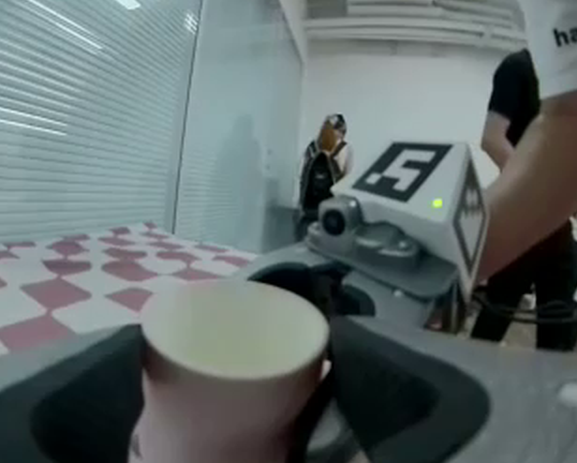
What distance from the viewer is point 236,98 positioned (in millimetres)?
1306

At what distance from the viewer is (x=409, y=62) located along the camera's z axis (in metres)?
2.90

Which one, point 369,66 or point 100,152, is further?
point 369,66

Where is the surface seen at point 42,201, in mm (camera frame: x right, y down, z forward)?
(-504, -46, 445)

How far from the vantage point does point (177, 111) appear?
85.2 cm

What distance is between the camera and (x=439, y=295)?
13.5cm

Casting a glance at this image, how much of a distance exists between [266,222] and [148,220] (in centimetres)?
137.7

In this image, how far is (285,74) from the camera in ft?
7.10

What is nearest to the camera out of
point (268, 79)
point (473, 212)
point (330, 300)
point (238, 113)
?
point (473, 212)

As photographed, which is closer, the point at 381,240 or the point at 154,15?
the point at 381,240

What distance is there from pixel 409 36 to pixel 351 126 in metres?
1.19

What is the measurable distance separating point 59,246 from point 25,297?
0.759 feet

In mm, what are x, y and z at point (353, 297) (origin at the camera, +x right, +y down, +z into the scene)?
(37, 38, 165)

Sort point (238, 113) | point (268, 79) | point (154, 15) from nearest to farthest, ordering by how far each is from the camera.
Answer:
point (154, 15)
point (238, 113)
point (268, 79)

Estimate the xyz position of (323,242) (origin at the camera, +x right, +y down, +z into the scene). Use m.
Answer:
(0.023, 0.008, 0.193)

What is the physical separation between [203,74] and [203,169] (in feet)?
1.29

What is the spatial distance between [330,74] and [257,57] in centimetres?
178.9

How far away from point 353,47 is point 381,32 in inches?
17.19

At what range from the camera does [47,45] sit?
1.193ft

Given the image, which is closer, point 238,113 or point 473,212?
point 473,212

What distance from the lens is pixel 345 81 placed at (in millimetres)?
2974

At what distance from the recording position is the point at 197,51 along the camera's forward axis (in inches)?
34.88

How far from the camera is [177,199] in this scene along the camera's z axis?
940 millimetres
